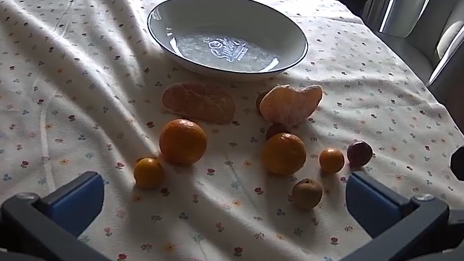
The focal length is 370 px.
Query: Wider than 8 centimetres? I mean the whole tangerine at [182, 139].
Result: no
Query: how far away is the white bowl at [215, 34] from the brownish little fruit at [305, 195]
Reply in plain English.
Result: Roughly 28.2 centimetres.
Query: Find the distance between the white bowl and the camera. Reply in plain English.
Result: I'd say 51.1 centimetres.
